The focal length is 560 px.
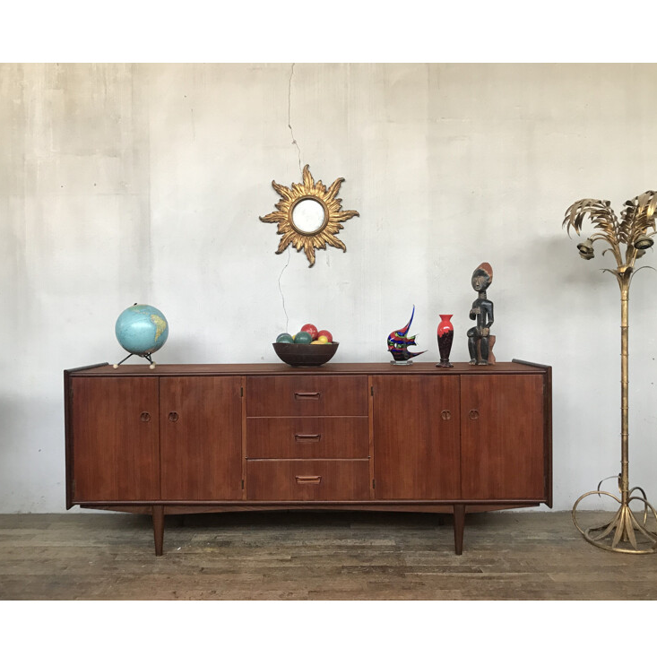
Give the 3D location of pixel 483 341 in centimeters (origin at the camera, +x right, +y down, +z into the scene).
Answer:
(87, 8, 317)

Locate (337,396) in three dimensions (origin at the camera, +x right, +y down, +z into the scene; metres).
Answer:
(0.05, 0.36, 2.97)

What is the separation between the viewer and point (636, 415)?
3.67 m

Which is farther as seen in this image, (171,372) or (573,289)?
(573,289)

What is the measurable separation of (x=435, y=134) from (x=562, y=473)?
2.33 metres

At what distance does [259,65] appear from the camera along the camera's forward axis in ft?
11.9

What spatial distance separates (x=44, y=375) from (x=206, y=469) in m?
1.49

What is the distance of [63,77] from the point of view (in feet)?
12.0

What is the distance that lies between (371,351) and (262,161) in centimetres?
142

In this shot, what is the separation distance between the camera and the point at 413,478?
2961mm

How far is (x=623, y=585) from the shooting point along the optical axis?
8.56 ft

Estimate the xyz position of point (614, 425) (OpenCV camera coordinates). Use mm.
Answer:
(1850, 627, 3684)

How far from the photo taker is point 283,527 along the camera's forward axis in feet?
11.1

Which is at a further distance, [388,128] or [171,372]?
[388,128]

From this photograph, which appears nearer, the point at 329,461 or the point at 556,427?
the point at 329,461

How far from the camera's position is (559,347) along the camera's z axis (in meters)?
3.68

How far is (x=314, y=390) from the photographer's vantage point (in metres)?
2.97

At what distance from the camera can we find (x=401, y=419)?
297 centimetres

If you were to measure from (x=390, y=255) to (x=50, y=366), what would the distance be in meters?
2.34

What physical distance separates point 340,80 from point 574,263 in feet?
6.30

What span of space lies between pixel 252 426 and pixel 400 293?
1341 millimetres
